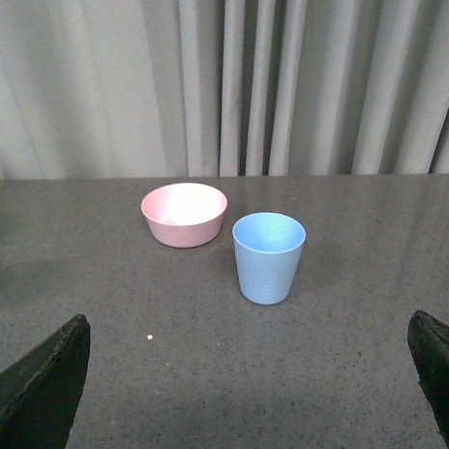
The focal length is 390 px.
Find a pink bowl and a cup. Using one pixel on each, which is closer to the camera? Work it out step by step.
Pink bowl: at (184, 213), depth ≈ 59.5 cm
Cup: at (270, 239), depth ≈ 44.7 cm
Compare the depths: 44.7 < 59.5
Closer: cup
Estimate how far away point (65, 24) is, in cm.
57.3
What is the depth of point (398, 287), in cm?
45.2
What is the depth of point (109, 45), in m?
0.581
